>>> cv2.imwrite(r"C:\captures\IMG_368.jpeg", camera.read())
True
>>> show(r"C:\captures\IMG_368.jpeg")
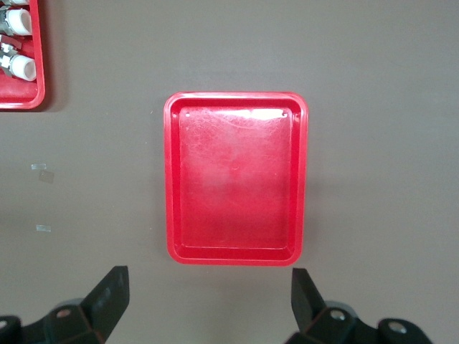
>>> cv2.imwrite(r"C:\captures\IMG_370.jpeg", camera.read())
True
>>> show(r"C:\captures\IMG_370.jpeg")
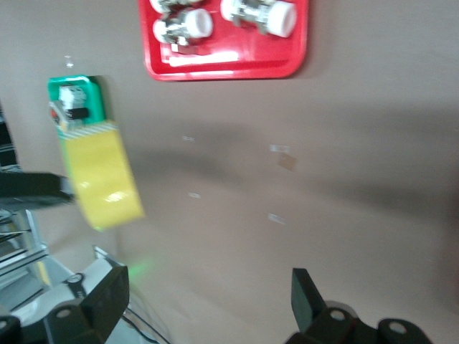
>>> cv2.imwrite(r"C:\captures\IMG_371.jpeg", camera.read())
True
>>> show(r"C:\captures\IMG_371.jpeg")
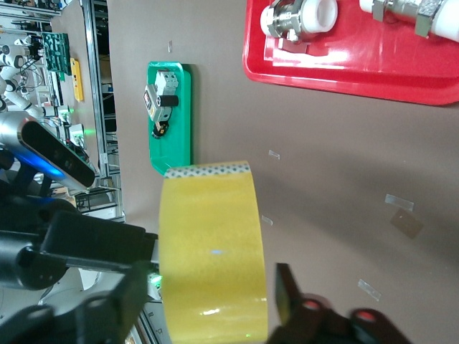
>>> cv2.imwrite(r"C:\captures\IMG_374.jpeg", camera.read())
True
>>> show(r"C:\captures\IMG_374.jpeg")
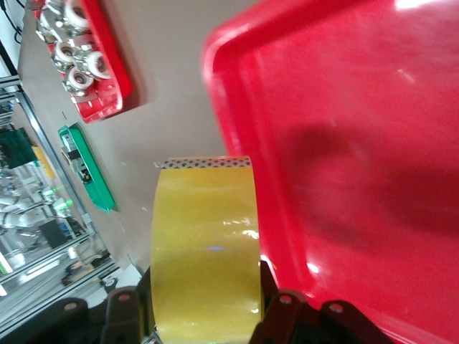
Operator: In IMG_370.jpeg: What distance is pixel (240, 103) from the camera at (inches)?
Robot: 19.0
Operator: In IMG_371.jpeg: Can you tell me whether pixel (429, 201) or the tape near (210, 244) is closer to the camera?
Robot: tape near (210, 244)
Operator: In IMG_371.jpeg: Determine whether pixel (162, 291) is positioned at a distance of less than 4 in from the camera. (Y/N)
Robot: N
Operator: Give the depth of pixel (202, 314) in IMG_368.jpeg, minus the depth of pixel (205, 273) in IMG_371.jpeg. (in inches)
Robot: 18.0
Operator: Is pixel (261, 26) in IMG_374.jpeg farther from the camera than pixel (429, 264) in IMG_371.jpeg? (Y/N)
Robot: N
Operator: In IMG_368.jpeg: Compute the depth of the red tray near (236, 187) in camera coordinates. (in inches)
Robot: 21.9
